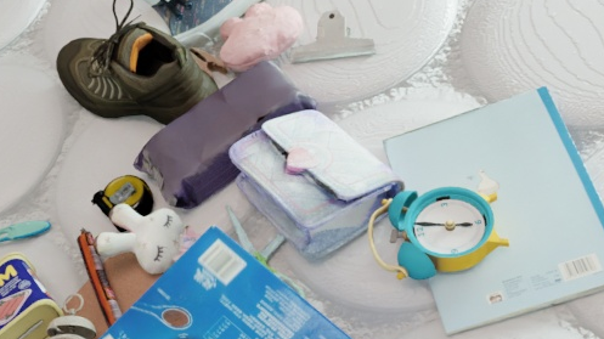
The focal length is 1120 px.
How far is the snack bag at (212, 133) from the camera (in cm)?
126.3
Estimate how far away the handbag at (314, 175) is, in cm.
117.7
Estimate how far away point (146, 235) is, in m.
1.194
